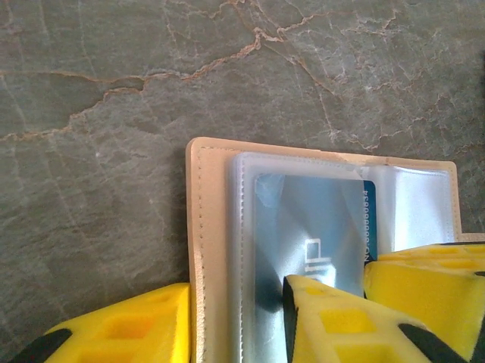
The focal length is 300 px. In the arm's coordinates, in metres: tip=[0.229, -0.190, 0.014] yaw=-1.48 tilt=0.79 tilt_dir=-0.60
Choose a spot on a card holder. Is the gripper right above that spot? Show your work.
Card holder: at (201, 227)
Spot straight below the gripper: (239, 291)
Error right in the image ≈ -0.011 m
Error up in the image ≈ 0.020 m
Image right, in the arm's axes = (cos(yaw), sin(yaw)) = (cos(-1.48), sin(-1.48)) = (0.091, -0.996)
Image up, in the arm's axes = (-sin(yaw), cos(yaw)) = (0.996, 0.091)
Move = error right × image right + error up × image up = -0.011 × (0.091, -0.996) + 0.020 × (0.996, 0.091) = (0.019, 0.013) m
New position = tip + move = (0.229, -0.190) + (0.019, 0.013) = (0.248, -0.177) m
Length of the move = √(0.019² + 0.013²) = 0.023 m
Lined up (within 0.02 m)? 0.023 ≥ 0.02, so no
